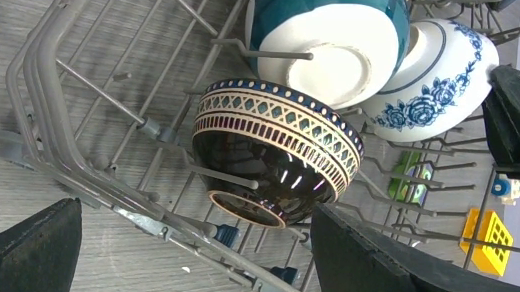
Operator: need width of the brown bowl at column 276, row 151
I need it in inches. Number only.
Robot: 3.9
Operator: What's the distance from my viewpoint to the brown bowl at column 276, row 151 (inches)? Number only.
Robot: 9.3
